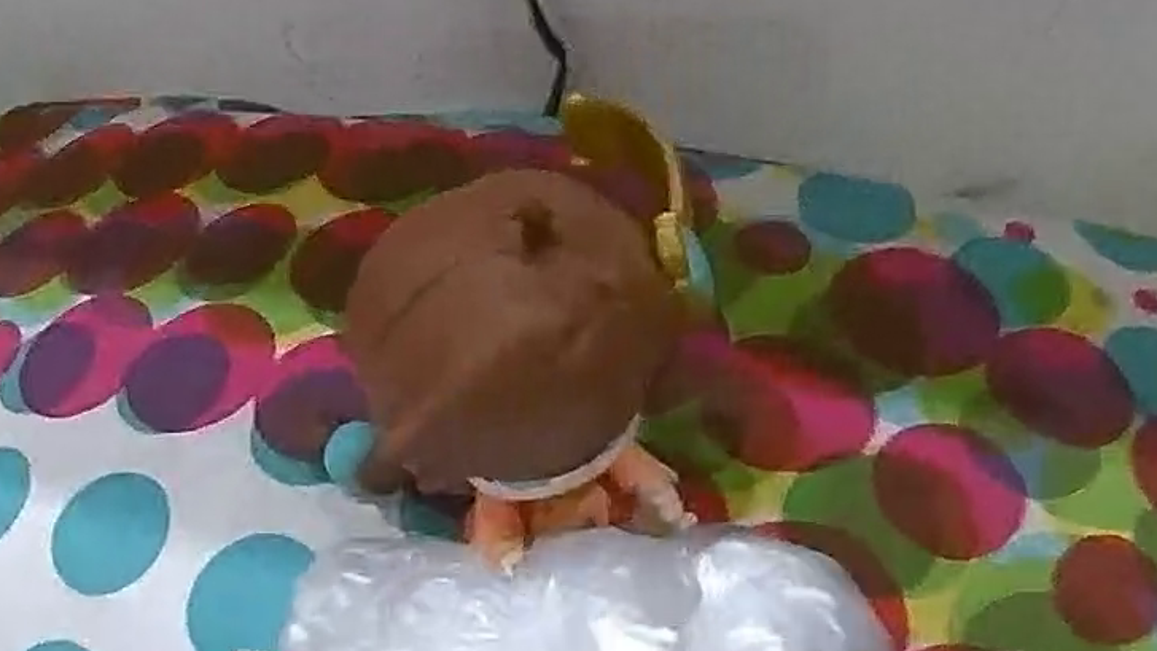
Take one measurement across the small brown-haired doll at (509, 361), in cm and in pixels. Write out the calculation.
True span ≈ 3.8 cm
Endpoints: (363, 392), (687, 325)
Apparent span = sqrt((687 - 363)^2 + (392 - 325)^2) = 331 px
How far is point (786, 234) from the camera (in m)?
0.190
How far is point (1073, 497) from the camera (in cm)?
14.7
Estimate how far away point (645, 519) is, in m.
0.137
